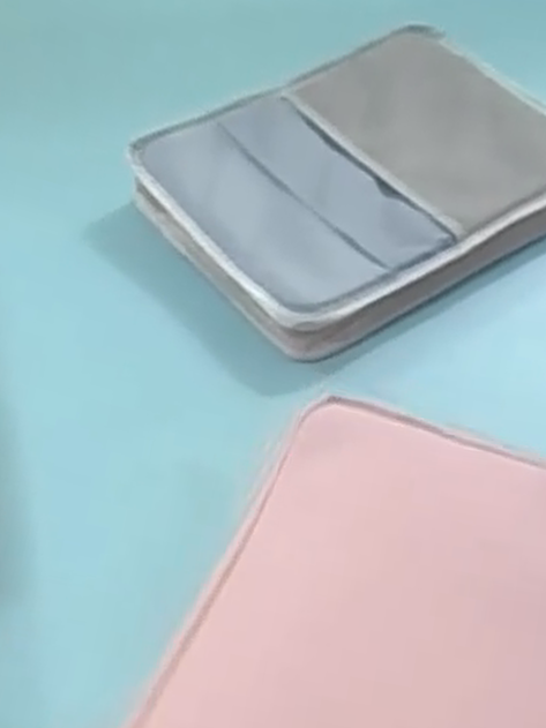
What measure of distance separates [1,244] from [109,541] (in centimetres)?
26.3

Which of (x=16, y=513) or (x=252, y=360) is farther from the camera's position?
(x=252, y=360)

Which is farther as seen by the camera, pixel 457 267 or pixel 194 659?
pixel 457 267

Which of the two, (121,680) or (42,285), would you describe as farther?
(42,285)

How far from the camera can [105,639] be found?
48.4 cm

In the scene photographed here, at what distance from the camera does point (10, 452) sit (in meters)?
0.55

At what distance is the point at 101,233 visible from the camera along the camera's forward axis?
690 mm

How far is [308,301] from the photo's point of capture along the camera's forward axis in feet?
1.90

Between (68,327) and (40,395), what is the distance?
5.9cm

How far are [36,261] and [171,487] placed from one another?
218 mm

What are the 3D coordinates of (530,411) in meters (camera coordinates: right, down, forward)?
(0.168, 0.032, 0.601)

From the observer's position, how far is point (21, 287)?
2.118 feet

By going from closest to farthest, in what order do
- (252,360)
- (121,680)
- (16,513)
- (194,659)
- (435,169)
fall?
(194,659) → (121,680) → (16,513) → (252,360) → (435,169)

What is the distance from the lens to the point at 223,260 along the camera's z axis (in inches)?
24.06

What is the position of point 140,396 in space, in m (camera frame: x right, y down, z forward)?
(-0.084, 0.022, 0.584)

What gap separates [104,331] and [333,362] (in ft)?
0.51

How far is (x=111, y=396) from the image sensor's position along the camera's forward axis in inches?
23.00

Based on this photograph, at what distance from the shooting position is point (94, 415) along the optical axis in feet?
1.88

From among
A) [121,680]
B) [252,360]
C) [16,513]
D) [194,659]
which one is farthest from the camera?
[252,360]

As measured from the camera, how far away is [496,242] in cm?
61.9

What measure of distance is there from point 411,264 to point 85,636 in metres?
0.30

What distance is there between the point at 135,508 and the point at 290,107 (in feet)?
1.09

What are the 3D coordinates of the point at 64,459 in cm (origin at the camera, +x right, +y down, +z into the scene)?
(-12.6, 5.9, 55.2)
